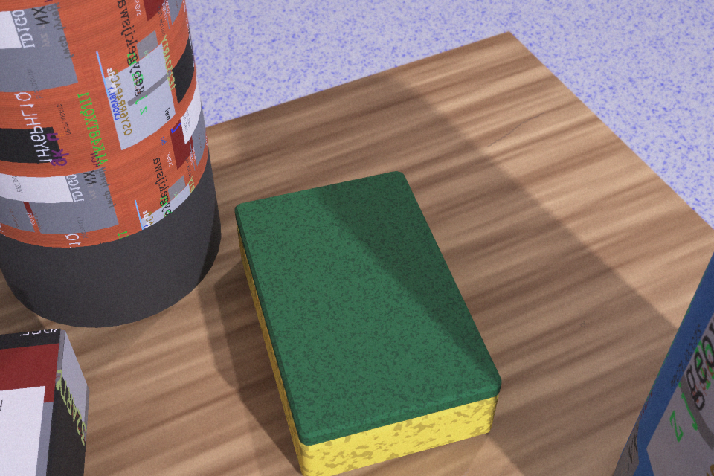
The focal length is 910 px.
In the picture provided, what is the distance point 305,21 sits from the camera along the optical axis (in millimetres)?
2010

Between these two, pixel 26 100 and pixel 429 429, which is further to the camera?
pixel 429 429

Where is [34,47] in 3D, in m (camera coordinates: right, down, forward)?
(-0.076, -0.045, 0.214)

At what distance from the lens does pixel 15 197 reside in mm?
252

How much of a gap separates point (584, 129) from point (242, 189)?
137mm

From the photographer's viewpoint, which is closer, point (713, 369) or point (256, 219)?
point (713, 369)

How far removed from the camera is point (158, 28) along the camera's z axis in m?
0.23

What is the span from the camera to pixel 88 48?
0.22m

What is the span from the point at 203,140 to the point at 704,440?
0.17 metres

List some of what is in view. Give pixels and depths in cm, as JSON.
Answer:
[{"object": "sponge", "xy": [364, 324], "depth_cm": 26.4}]

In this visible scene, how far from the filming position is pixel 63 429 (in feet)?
0.80

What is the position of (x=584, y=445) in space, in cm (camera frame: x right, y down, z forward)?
(6.7, 6.1, 26.9)

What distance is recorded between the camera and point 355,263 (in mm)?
279

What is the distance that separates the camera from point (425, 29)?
1.99m

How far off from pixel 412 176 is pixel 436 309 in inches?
3.44

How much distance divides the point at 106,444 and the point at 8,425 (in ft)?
0.13

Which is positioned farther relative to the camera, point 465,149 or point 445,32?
point 445,32

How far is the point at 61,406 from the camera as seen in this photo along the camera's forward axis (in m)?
0.24
